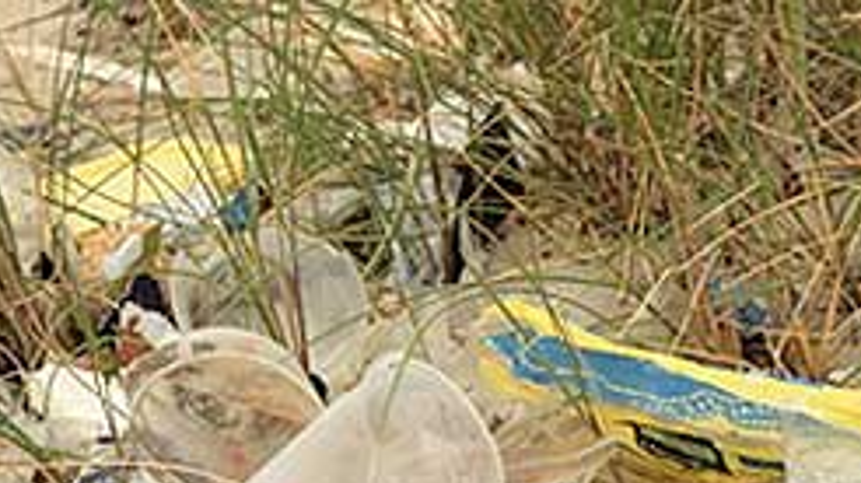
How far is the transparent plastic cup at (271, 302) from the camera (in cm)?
313.9
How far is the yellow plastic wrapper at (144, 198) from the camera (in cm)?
330.5
